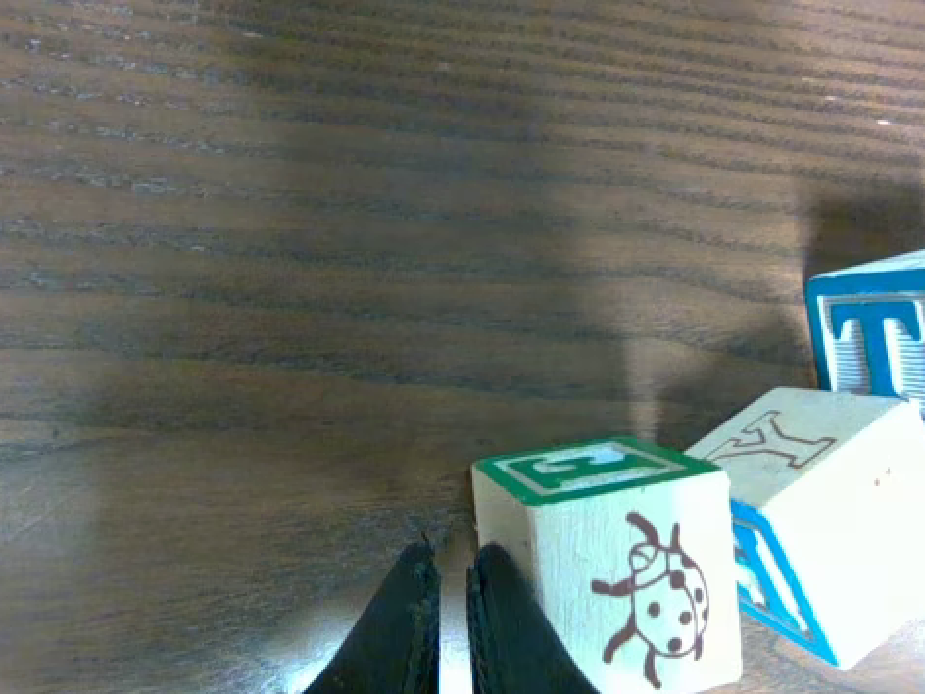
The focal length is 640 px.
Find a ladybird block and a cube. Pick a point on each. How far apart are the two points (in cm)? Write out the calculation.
Ladybird block: at (602, 510), depth ≈ 8.2 cm
Cube: at (855, 540), depth ≈ 9.2 cm
Gap in the image plane ≈ 4.0 cm
Depth gap = 9.2 - 8.2 = 1.0 cm
Distance = √(gap in the image plane² + depth gap²) = √(4.0² + 1.0²) = 4.1 cm
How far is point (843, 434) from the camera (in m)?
0.095
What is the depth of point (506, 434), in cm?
11.1
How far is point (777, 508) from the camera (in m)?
0.089
